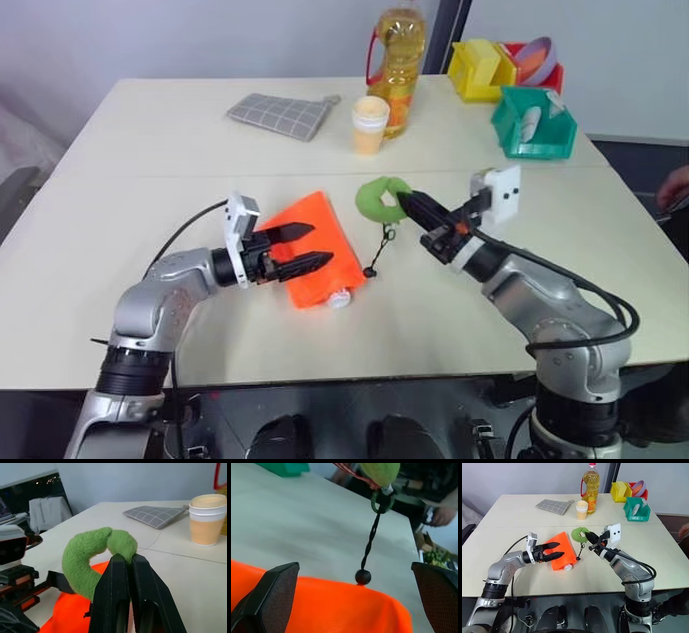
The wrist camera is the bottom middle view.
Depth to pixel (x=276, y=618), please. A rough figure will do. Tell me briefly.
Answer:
Close to 7 cm.
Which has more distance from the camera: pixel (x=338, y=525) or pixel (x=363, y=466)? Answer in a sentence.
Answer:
Pixel (x=338, y=525) is the more distant one.
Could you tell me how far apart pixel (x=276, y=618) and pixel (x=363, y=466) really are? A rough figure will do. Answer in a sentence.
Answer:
I'd say 10 cm.
